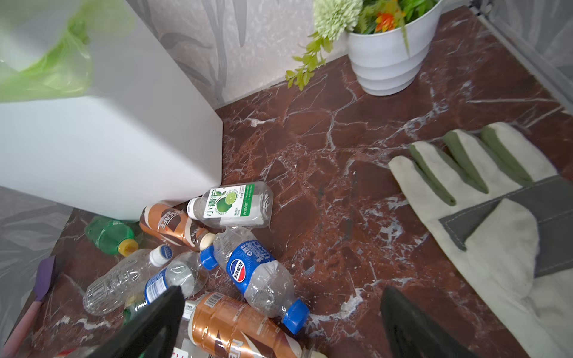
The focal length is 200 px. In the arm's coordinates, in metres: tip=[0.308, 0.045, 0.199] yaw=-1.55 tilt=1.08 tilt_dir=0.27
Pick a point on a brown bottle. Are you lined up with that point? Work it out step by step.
Brown bottle: at (229, 330)
Where the gripper would land if it went straight down: (343, 306)
Error right in the image ~ -0.119 m
Error up in the image ~ -0.021 m
Image right, in the arm's axes = (cos(yaw), sin(yaw)) = (cos(-1.55), sin(-1.55)) = (0.021, -1.000)
Image up, in the arm's axes = (-sin(yaw), cos(yaw)) = (1.000, 0.021)
Move = error right * image right + error up * image up = -0.119 * (0.021, -1.000) + (-0.021) * (1.000, 0.021) = (-0.023, 0.119) m
Target = tip + move = (0.308, 0.045) + (-0.023, 0.119) = (0.285, 0.164) m
Length of the move = sqrt((-0.023)**2 + 0.119**2) = 0.121 m
Lined up (within 0.02 m)? 0.121 >= 0.02, so no
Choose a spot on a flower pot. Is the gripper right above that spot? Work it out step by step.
Flower pot: at (385, 69)
Where the gripper would land if it went straight down: (343, 306)
Error right in the image ~ 0.120 m
Error up in the image ~ 0.281 m
Image right, in the arm's axes = (cos(yaw), sin(yaw)) = (cos(-1.55), sin(-1.55)) = (0.021, -1.000)
Image up, in the arm's axes = (-sin(yaw), cos(yaw)) = (1.000, 0.021)
Move = error right * image right + error up * image up = 0.120 * (0.021, -1.000) + 0.281 * (1.000, 0.021) = (0.284, -0.114) m
Target = tip + move = (0.308, 0.045) + (0.284, -0.114) = (0.592, -0.069) m
Length of the move = sqrt(0.284**2 + (-0.114)**2) = 0.306 m
Lined up (within 0.02 m)? 0.306 >= 0.02, so no
